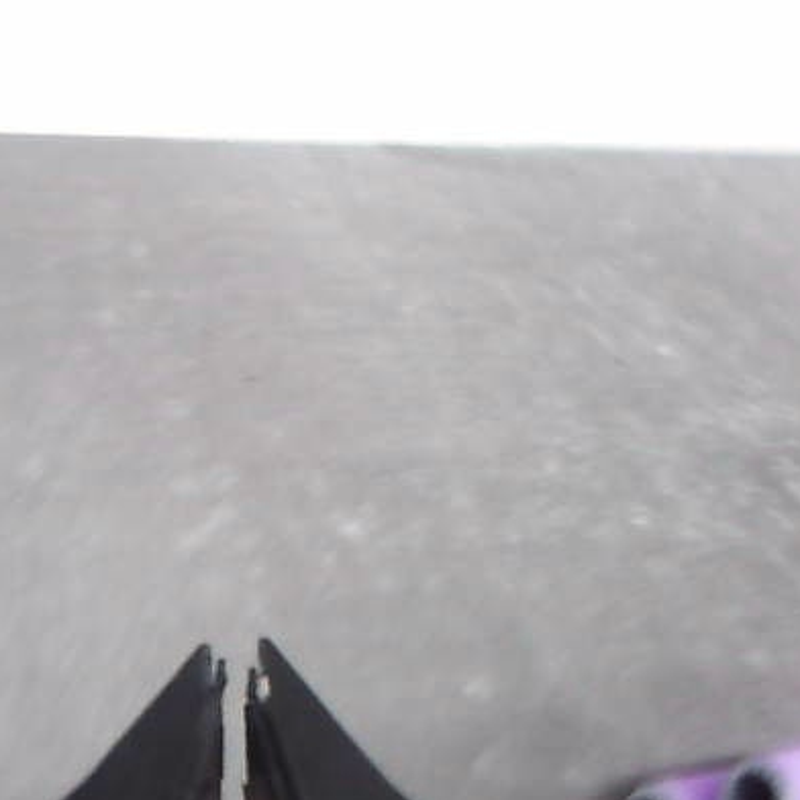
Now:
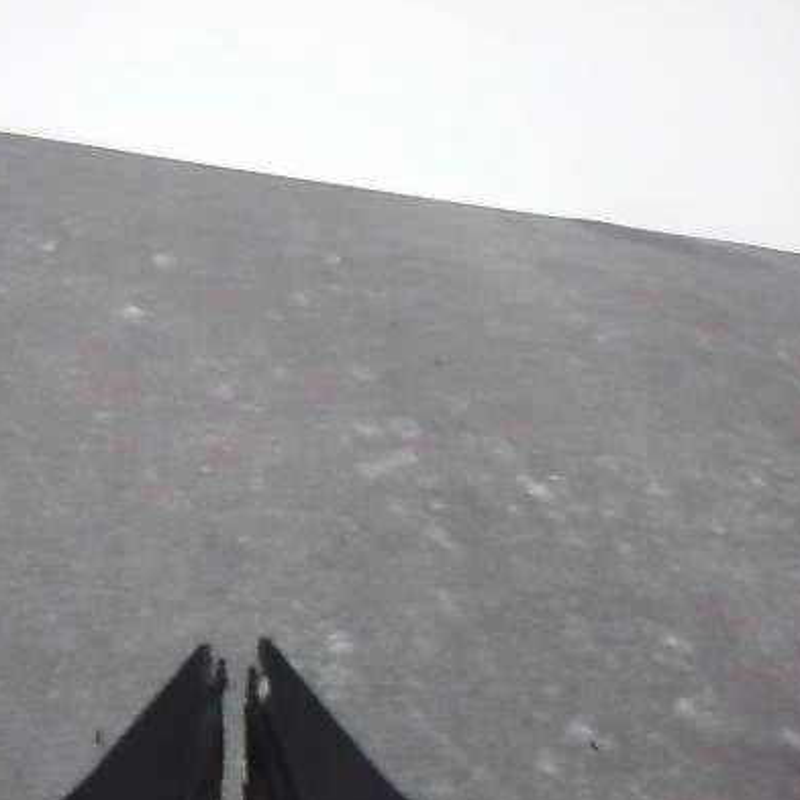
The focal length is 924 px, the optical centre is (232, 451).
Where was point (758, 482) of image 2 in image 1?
[551, 469]
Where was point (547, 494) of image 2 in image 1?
[359, 532]
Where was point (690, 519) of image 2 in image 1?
[490, 531]
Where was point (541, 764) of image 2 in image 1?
out of view
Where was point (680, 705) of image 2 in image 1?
[478, 764]
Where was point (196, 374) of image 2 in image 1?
[4, 452]
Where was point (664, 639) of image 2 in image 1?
[465, 688]
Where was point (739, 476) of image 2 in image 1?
[535, 465]
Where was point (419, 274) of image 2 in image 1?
[228, 255]
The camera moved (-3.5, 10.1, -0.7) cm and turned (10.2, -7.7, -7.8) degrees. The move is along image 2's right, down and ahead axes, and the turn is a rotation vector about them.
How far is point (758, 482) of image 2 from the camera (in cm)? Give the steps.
In image 1: (551, 469)
Lens distortion: small
With the camera's turn undone = (551, 469) rotated by (-10.2, 7.7, 7.8) degrees = (690, 698)
Disparity in y = 698 − 482 = 216 px
Pixels from centre = 698 − 451 = 247 px
Depth = (focal length × move down − pixels from centre × move ahead) ÷ disparity = (924 × 10.1 − 247 × (-0.7)) ÷ 216 = (9332.4 − (-172.9)) ÷ 216 = 9505.3 ÷ 216 = 44.0 cm
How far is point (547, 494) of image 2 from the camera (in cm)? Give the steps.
In image 1: (359, 532)
Lens distortion: small
With the camera's turn undone = (359, 532) rotated by (-10.2, 7.7, 7.8) degrees = (471, 733)
Disparity in y = 733 − 494 = 239 px
Pixels from centre = 733 − 451 = 282 px
Depth = (focal length × move down − pixels from centre × move ahead) ÷ disparity = (924 × 10.1 − 282 × (-0.7)) ÷ 239 = (9332.4 − (-197.4)) ÷ 239 = 9529.8 ÷ 239 = 39.9 cm
